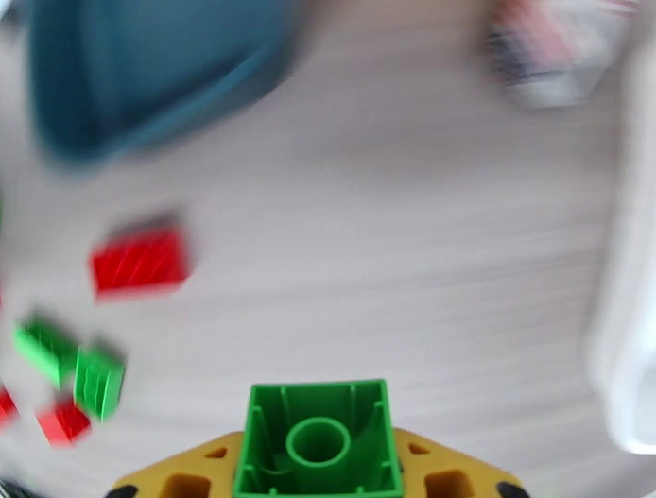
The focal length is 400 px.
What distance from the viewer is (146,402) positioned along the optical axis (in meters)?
0.253

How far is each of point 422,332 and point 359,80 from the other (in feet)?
0.460

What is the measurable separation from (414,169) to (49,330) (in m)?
0.303

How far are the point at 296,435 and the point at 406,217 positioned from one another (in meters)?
0.149

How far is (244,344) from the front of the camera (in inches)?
9.11

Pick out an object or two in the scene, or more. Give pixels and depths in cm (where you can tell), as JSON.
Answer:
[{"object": "white tub", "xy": [655, 322]}, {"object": "green brick", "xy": [316, 434], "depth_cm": 7.9}, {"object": "striped packet", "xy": [561, 38], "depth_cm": 14.9}]

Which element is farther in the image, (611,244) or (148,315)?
(148,315)

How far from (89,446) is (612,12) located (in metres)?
0.509

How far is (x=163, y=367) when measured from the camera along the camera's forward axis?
0.804ft

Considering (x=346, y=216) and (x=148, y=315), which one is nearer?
(x=346, y=216)

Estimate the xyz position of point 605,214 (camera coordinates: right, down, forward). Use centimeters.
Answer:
(15.9, -2.0, 18.4)

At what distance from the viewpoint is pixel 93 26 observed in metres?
0.218

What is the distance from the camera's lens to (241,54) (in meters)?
0.206

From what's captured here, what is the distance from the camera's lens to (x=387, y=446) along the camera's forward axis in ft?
0.229

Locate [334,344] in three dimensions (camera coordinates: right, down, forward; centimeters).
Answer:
(0.3, 5.4, 22.1)

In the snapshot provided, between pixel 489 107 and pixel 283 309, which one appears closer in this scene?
pixel 489 107

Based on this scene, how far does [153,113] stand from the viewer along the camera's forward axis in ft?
0.718

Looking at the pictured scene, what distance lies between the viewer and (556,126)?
18.4 centimetres
